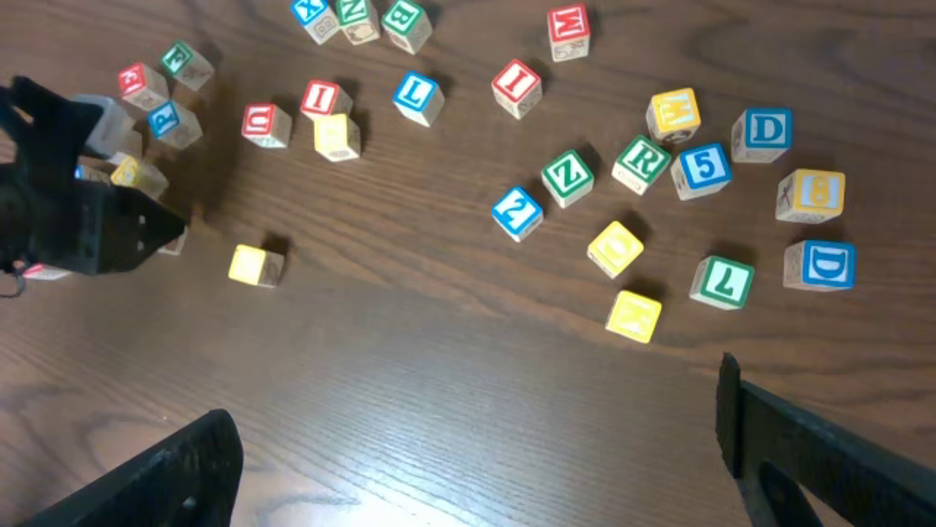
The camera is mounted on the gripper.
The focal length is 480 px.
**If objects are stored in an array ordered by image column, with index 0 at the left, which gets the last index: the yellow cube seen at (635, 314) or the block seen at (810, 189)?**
The block.

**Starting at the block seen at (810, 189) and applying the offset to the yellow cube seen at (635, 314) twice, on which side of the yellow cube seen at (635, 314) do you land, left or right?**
Left.

